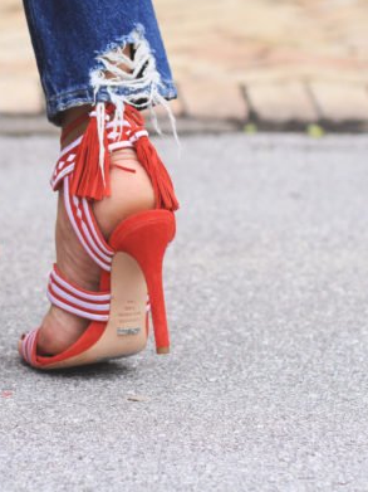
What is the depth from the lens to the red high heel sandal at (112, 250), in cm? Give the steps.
Opposite edges: (110, 104), (92, 364)
Real size parallel to the image plane ≈ 22.4 cm
Size in the image = √((110 - 92)² + (364 - 104)²) = 261 px
Focal length ≈ 3440 px
Depth = focal length · real size / size in the image = 3440 · 22.4 / 261 = 295.2 cm
